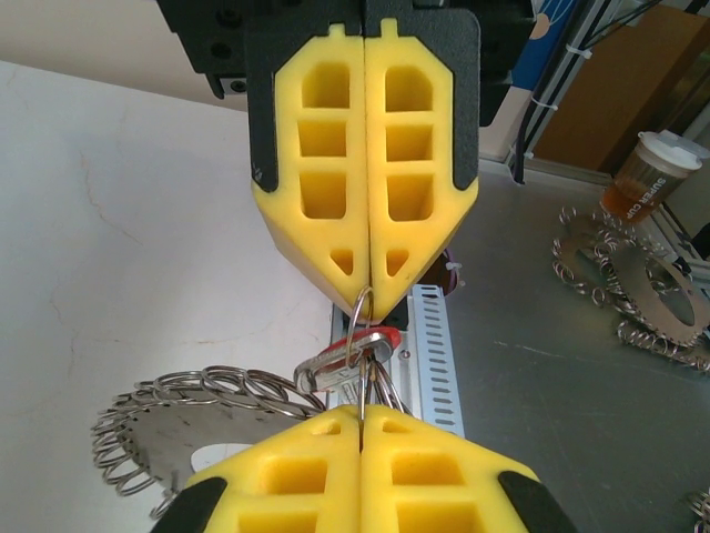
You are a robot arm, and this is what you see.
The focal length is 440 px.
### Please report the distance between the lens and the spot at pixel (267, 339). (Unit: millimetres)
425 mm

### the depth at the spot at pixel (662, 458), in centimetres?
43.1 cm

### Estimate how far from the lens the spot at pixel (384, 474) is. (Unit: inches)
2.6 in

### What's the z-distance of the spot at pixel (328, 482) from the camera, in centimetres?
6.4 cm

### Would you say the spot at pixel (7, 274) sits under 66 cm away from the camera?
Yes

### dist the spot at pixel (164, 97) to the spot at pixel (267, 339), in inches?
18.4 in

